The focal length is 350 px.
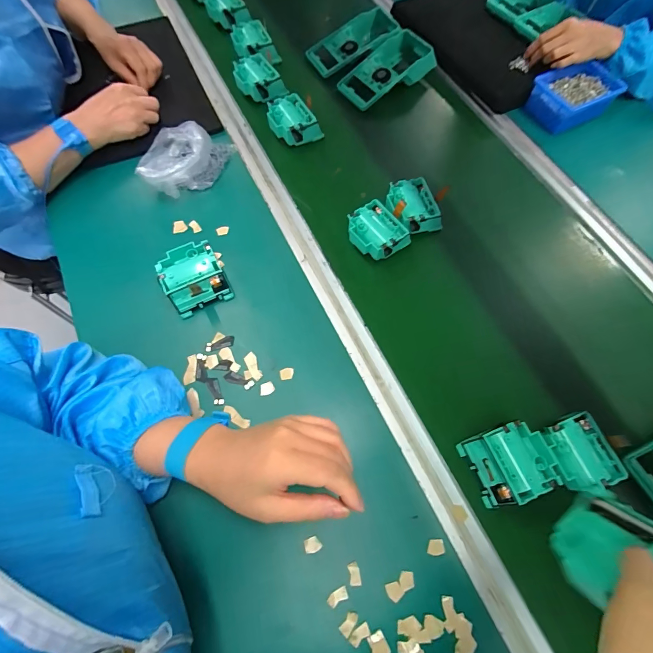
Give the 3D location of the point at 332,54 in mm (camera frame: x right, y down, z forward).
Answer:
(12, -553, 705)

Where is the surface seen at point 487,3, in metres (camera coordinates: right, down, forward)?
(0.338, -0.679, 0.729)

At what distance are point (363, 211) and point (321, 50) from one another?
17.39 inches

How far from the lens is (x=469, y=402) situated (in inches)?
21.16

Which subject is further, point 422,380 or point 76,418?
point 422,380

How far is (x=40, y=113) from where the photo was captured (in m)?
0.520

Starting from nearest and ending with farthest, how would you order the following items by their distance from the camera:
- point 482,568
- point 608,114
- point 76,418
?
point 76,418 → point 482,568 → point 608,114

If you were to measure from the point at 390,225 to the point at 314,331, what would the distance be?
186mm

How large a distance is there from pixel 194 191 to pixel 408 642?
2.021 feet

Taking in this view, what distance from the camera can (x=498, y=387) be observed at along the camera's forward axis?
0.527 meters

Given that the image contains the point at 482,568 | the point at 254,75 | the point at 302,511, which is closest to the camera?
the point at 302,511

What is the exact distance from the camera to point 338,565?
356mm

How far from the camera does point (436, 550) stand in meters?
0.362

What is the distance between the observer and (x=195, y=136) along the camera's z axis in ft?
1.634

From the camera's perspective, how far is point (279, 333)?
0.451 m

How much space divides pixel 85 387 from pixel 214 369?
0.134 m

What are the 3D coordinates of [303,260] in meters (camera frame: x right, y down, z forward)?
(-0.033, -0.094, 0.498)

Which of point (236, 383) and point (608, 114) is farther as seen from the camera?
point (608, 114)

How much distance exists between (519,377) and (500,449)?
18.0 cm

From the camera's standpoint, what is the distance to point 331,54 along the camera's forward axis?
70.6 centimetres

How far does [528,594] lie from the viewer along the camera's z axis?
0.408 m

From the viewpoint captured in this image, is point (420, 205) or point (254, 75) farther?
point (254, 75)

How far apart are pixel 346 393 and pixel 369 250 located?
19.7 centimetres
